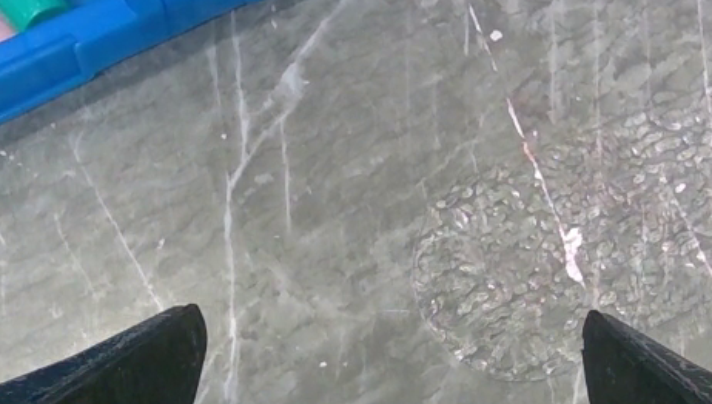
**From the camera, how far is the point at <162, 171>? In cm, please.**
34.1 cm

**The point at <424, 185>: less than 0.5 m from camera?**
yes

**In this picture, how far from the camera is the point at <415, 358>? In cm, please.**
34.1 cm

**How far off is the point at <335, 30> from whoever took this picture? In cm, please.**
37.1 cm

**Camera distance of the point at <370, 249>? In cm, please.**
34.9 cm

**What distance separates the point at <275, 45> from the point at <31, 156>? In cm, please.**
13.1 cm

